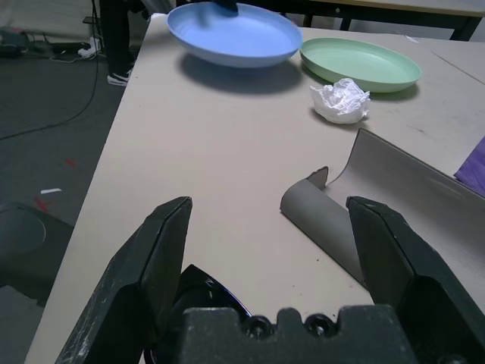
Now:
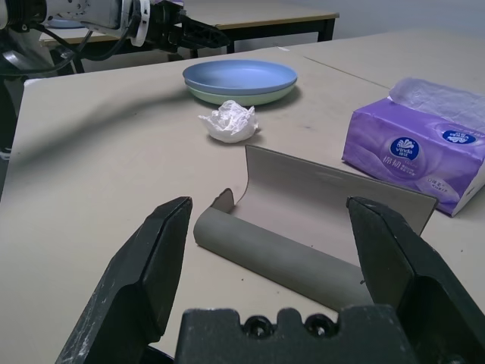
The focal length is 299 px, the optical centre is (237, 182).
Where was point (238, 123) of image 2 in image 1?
[349, 104]
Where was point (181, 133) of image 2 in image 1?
[285, 100]
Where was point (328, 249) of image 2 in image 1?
hidden
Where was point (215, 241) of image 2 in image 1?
[302, 214]
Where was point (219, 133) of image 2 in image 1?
[325, 110]
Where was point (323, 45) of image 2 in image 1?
[458, 45]
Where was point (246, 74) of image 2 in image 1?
[365, 57]
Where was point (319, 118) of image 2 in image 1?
[436, 124]
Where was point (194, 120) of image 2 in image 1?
[300, 90]
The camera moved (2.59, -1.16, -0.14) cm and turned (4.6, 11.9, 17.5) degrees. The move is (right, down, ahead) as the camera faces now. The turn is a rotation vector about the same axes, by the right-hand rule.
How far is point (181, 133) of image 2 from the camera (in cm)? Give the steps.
In image 1: (285, 100)
Lens distortion: small
Without the rotation = (285, 100) rotated by (-4.6, -11.9, -17.5) degrees = (200, 124)
Disparity in x = 200 - 181 = 19 px
Pixels from centre = 200 - 237 = -37 px
Depth = (focal length * move right - pixels from centre * move ahead) / disparity = (299 * 2.59 - (-37) * (-0.14)) / 19 = (774.41 - 5.18) / 19 = 769.23 / 19 = 40.5 cm
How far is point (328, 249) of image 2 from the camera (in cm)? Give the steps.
In image 1: hidden, so can't triangulate
Depth: about 23.7 cm
